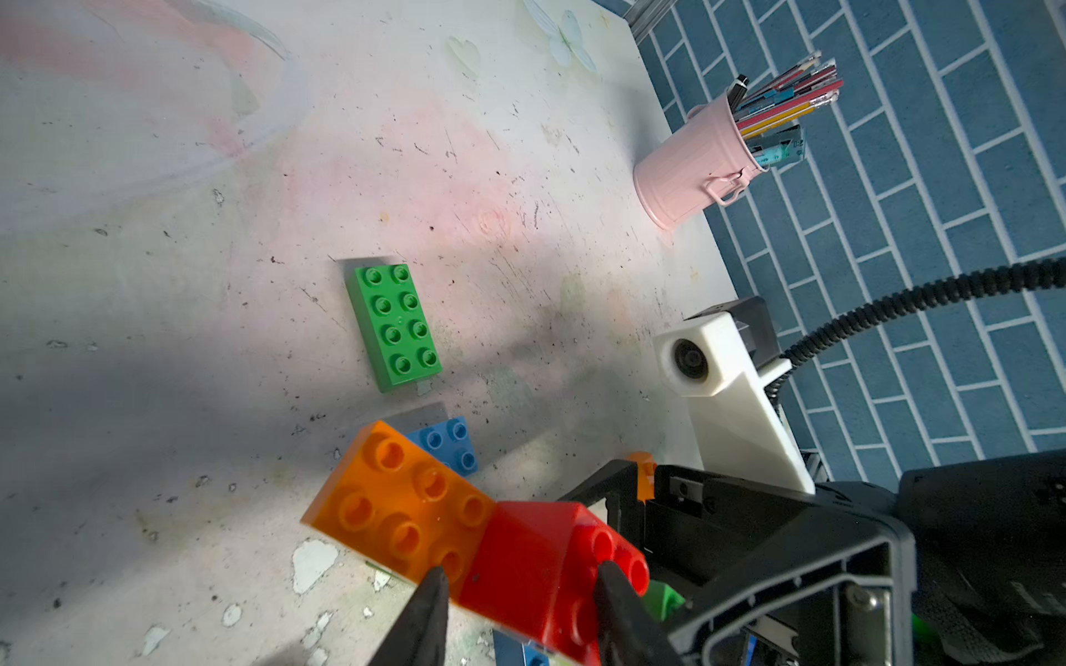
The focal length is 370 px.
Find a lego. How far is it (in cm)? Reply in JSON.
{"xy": [383, 294], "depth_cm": 20.6}
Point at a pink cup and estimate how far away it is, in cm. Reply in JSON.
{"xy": [701, 167], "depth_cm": 40.7}
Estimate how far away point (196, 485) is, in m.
0.157
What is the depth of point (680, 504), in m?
0.196
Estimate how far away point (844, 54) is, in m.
0.484
